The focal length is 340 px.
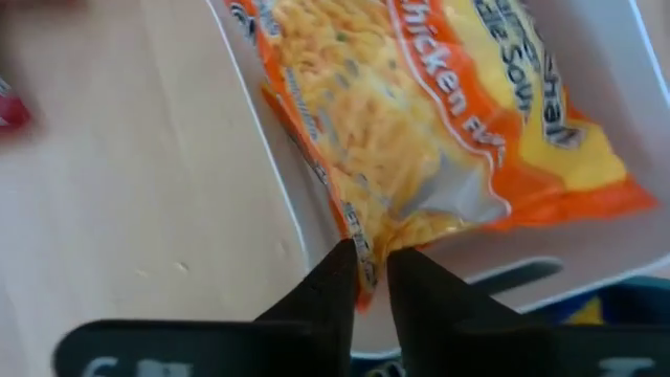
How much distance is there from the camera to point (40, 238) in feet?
0.79

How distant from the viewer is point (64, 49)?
0.23 metres

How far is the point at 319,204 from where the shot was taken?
223 mm

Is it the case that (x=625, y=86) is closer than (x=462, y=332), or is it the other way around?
(x=462, y=332)

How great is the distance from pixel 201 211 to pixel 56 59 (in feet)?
0.49

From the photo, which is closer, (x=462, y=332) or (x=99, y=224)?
(x=462, y=332)

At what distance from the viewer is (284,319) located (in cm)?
5.8

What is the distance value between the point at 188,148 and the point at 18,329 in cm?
18.7

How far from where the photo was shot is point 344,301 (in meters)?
0.07

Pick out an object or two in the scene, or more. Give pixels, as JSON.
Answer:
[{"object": "orange packet", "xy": [440, 115]}]

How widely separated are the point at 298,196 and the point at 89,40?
18.1 centimetres

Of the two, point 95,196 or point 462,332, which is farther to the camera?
point 95,196

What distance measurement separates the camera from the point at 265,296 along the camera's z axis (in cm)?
23.0

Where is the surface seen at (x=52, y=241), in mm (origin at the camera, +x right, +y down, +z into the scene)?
(-205, 36, 241)

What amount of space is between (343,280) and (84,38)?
0.27 meters

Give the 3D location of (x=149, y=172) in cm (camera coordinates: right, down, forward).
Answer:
(-13.0, -1.4, 23.3)

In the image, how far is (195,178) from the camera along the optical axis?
230 millimetres

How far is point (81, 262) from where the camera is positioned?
24.0cm
